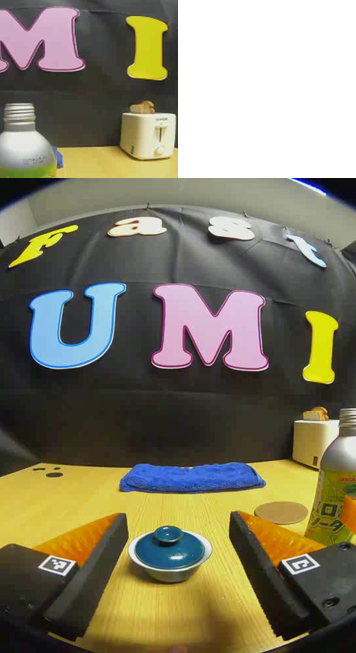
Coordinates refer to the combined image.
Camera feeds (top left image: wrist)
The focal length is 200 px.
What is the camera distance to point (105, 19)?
0.725m

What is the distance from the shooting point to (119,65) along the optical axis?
72.9cm

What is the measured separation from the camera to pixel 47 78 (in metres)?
0.665

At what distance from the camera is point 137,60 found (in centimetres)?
74.2

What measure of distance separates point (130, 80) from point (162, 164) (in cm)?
36.0

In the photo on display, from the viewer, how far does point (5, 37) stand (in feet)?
2.063

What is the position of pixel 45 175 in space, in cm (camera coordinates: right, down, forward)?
(-3.7, 9.2, 16.3)

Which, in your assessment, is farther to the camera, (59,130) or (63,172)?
(59,130)

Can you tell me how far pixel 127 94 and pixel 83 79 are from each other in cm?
17.8

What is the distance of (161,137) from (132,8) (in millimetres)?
578

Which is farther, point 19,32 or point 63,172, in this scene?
point 19,32

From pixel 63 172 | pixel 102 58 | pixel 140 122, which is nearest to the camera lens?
pixel 63 172

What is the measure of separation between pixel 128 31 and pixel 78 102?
0.379 meters

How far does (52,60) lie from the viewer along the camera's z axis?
668 mm

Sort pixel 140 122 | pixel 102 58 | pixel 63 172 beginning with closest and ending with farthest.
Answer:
pixel 63 172 < pixel 140 122 < pixel 102 58

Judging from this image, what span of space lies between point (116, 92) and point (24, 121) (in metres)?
0.576

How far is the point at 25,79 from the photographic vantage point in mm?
646

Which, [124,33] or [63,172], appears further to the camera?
[124,33]

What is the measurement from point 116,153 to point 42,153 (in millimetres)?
513

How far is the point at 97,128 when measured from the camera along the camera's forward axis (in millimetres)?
707

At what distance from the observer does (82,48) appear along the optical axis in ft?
2.285

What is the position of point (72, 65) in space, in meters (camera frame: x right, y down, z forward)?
(-0.056, -0.094, 0.685)

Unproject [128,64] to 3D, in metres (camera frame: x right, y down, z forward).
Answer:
(0.158, -0.108, 0.738)
